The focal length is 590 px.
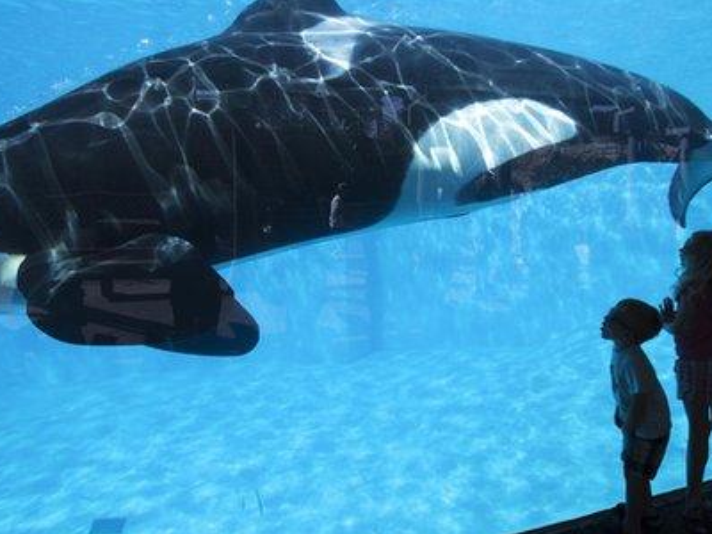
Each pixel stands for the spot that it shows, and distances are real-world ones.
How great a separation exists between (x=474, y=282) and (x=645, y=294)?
592 cm

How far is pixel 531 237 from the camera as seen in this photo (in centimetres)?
2053

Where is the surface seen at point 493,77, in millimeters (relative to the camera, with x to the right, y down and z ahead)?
(1317, -1819, 5650)

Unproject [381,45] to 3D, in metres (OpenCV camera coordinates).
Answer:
(0.24, -2.13, 5.59)

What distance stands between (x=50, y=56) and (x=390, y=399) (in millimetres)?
18221

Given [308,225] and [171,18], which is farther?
[171,18]

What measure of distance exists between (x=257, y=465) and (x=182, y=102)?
8.00 metres

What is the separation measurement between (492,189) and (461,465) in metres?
5.63

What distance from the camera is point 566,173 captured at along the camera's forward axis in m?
6.25

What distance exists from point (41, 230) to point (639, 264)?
20226mm

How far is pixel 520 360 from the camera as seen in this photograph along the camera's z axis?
57.4 ft

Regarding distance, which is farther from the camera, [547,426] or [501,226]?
[501,226]

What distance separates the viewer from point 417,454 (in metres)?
10.6

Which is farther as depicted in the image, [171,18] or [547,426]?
[171,18]

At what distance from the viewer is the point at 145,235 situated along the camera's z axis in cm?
431

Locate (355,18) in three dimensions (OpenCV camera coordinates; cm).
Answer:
(-1, -258, 603)

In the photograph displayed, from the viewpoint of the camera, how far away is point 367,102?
5.15 metres

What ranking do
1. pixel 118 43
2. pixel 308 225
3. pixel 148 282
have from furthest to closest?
1. pixel 118 43
2. pixel 308 225
3. pixel 148 282

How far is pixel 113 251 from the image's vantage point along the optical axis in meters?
4.13

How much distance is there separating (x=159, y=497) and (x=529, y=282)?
16058mm

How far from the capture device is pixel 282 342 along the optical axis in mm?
22070

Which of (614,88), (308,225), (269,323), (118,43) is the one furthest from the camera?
(118,43)

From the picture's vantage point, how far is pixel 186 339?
3.91 metres
